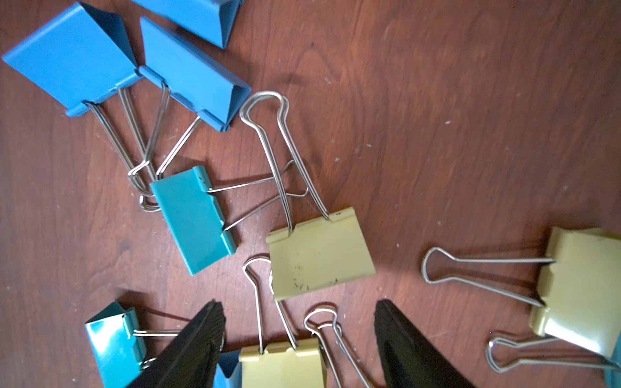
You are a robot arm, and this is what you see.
Input: Suppose the teal clip at (119, 349) and the pale yellow binder clip at (337, 248) switched positions. On which side of the pale yellow binder clip at (337, 248) would the teal clip at (119, 349) then be, right or left?
Output: right
Input: From the camera's view, if the gripper moved a little rightward, would the space between it and the teal clip at (119, 349) get smaller or larger?
Output: larger
Input: If the blue clip at (76, 57) were removed, would the number of items to the right of the gripper, from the camera's view, go down?
Output: no
Input: With 12 o'clock as straight ahead, which is closer to the direction of the blue clip at (76, 57) for a viewer at the camera looking where it looks: 3 o'clock or 9 o'clock?
Output: 9 o'clock
Input: If this photo were turned upside down, which would then appear lower in it: the teal clip at (119, 349) or the blue clip at (76, 57)?
Output: the blue clip
